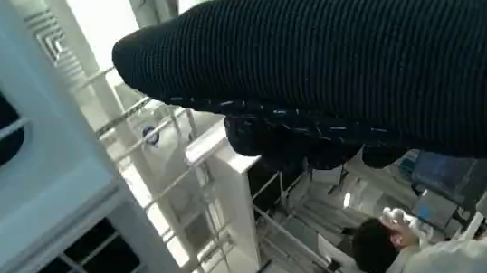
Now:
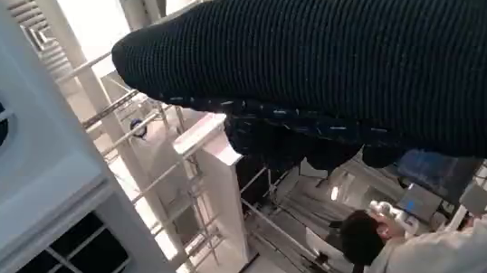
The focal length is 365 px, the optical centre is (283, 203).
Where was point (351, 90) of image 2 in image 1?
on the gripper
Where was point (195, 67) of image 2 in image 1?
on the gripper
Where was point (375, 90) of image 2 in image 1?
on the gripper
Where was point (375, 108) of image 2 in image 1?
on the gripper
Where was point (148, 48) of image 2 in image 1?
on the gripper
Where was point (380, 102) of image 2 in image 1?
on the gripper
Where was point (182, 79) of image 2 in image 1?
on the gripper
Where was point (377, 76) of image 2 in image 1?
on the gripper
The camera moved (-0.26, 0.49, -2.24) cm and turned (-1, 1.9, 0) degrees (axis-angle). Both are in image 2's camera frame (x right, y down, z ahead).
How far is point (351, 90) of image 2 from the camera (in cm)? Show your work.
Match in image 1: it moves with the camera, so can't triangulate
Depth by eye ≈ 6.4 cm
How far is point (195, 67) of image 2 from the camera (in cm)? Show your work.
Match in image 1: it moves with the camera, so can't triangulate
Depth by eye ≈ 7.6 cm
